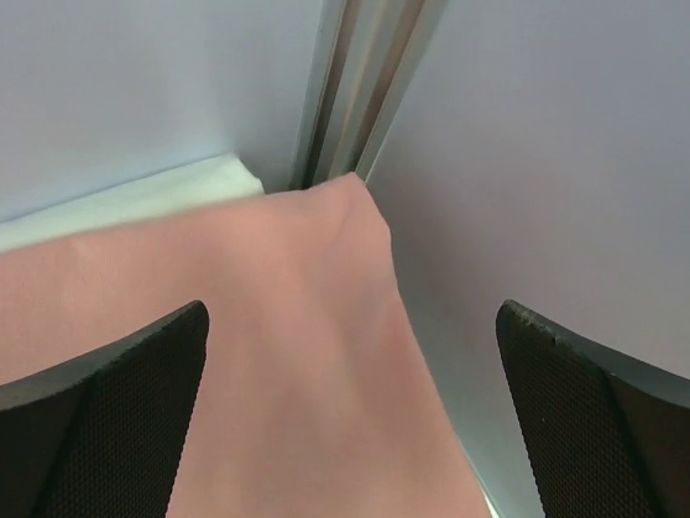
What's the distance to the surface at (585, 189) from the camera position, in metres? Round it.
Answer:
0.15 metres
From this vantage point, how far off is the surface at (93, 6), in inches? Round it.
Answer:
5 inches
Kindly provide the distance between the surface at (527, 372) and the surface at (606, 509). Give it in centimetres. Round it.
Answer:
4 centimetres
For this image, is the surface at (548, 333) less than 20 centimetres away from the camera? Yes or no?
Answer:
yes
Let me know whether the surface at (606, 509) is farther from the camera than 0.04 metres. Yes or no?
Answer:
yes
